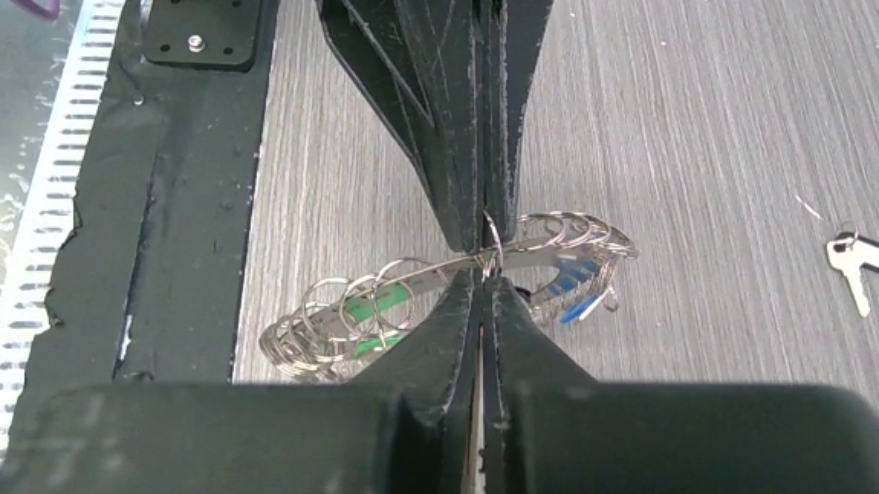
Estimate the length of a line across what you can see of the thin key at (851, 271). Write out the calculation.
Real size ≈ 4.7 cm
Opposite edges: (836, 240), (869, 306)
Size in pixels = √((869 − 836)² + (306 − 240)²) = 74 px
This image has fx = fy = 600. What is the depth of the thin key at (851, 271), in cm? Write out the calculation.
Distance = focal length × real size ÷ size in pixels = 600 × 4.7 ÷ 74 = 38.1 cm
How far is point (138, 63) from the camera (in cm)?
38.9
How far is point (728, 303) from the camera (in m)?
0.379
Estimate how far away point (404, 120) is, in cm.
17.1
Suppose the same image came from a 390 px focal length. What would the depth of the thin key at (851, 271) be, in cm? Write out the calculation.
Distance = focal length × real size ÷ size in pixels = 390 × 4.7 ÷ 74 = 24.8 cm
